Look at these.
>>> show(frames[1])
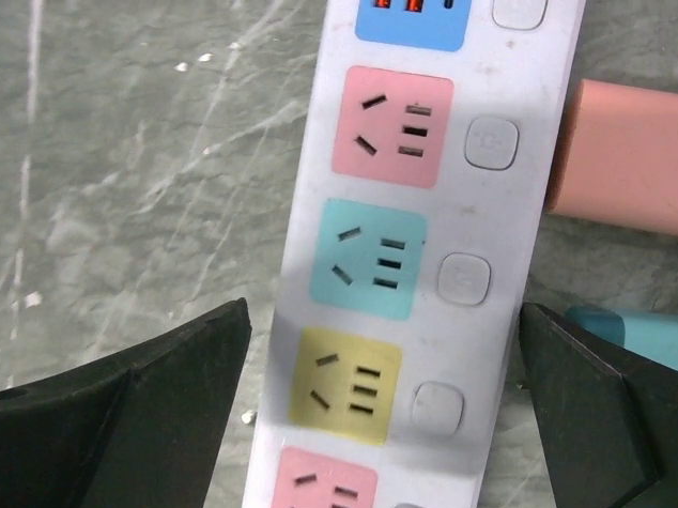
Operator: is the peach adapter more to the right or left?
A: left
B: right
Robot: B
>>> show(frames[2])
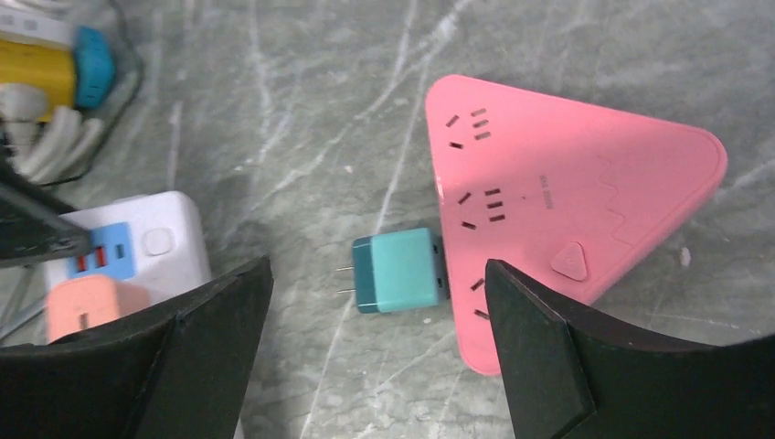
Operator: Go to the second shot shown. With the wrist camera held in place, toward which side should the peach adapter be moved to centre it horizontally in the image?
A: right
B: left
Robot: A
